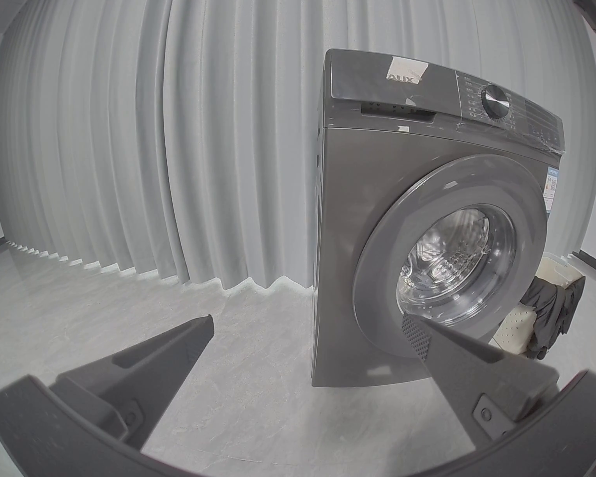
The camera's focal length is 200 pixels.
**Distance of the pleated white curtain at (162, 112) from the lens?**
Around 657 mm

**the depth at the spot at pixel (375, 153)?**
Around 276 mm

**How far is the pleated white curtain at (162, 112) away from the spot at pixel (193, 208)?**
Around 449 mm

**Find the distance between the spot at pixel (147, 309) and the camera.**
Around 836 mm

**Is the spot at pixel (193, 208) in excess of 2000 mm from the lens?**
No

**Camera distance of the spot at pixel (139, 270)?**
Around 1021 mm

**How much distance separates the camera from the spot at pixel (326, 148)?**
Around 282 mm

